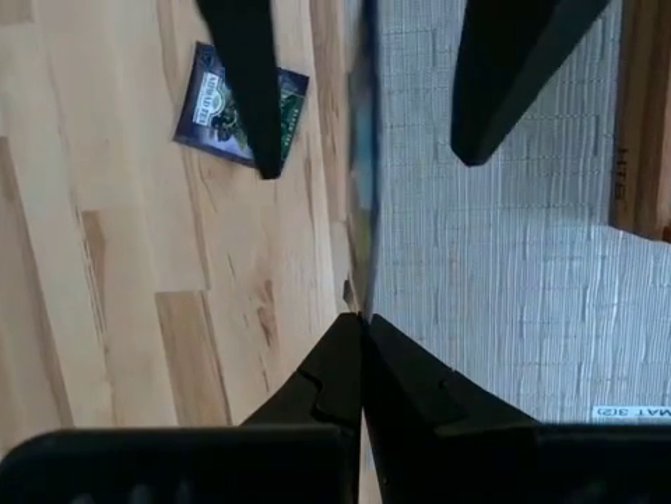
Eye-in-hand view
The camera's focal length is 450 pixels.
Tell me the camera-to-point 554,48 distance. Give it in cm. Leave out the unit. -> 8.5
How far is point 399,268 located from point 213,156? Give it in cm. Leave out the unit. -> 14.7
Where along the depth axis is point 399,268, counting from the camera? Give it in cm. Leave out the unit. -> 31.1
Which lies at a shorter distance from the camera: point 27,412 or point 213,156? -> point 213,156
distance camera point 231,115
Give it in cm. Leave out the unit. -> 29.1
